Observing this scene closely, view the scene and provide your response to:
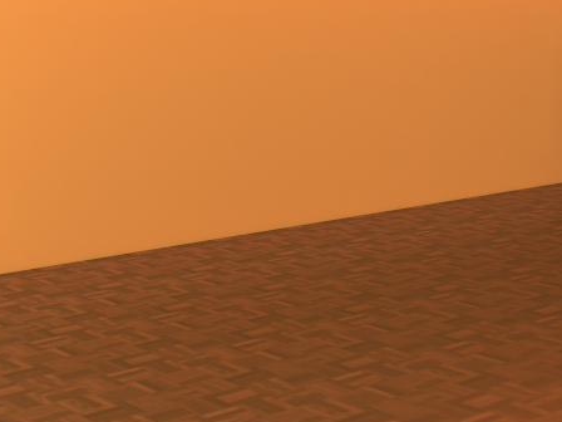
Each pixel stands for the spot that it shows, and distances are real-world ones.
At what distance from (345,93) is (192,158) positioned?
3.10 ft

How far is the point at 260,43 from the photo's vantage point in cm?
492

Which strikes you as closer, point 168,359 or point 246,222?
point 168,359

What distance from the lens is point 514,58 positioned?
20.1 ft

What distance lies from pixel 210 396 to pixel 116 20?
209 centimetres

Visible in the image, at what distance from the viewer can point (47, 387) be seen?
9.41 feet

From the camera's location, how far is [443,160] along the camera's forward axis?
19.1 ft

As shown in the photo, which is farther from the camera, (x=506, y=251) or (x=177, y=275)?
(x=506, y=251)

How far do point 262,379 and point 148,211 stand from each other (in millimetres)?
1836

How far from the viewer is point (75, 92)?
4.34 meters

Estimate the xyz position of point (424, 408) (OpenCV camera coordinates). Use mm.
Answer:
(337, 462, 2696)

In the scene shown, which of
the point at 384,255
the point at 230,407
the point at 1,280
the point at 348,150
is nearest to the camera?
the point at 230,407

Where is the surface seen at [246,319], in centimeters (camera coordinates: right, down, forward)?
(-11, 34, 352)

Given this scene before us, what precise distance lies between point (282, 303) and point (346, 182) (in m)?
1.73

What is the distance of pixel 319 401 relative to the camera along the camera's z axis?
2752mm

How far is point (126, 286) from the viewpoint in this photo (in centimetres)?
398

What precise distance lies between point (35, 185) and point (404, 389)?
1981 mm

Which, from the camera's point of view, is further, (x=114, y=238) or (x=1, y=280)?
(x=114, y=238)

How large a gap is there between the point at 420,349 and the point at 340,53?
2.36 m

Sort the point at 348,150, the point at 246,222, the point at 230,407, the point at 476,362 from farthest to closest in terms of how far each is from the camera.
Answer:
the point at 348,150
the point at 246,222
the point at 476,362
the point at 230,407

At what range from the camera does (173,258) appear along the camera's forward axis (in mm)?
4479

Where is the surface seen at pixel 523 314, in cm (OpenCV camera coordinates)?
(75, 32, 355)

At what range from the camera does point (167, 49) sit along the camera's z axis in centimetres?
460
